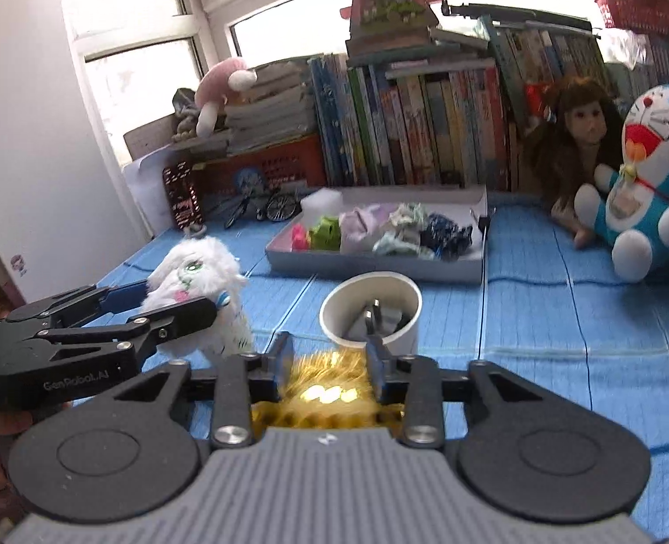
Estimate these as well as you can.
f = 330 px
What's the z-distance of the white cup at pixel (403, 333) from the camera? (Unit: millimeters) I'd say 212 millimeters.
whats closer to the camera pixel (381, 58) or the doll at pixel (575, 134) That would be the doll at pixel (575, 134).
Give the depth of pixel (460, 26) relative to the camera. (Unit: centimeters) It's about 46.6 centimeters away.
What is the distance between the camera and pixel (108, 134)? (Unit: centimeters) 58.2 centimeters, roughly.
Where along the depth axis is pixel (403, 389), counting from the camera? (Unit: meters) Close to 0.089 meters.
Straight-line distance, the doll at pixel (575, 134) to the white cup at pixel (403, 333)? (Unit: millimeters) roughly 414 millimeters
